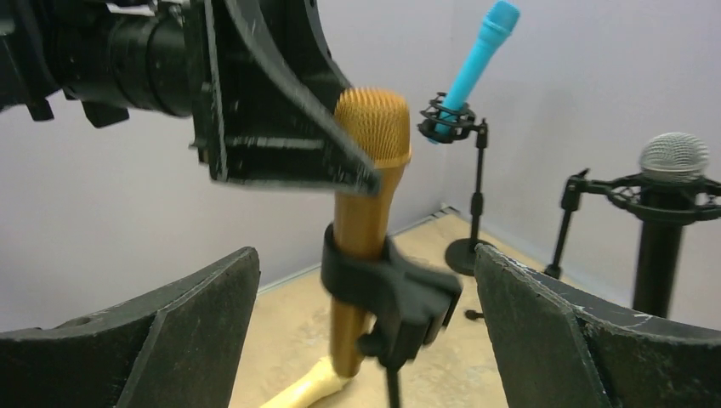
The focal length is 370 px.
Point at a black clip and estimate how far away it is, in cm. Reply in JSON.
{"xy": [409, 293], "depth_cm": 21.7}
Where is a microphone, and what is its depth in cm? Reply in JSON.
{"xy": [371, 110], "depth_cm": 19.1}
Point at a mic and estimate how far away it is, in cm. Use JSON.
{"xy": [502, 17], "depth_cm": 52.2}
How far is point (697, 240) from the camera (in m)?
0.52
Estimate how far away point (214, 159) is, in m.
0.18
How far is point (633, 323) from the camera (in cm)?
6.7
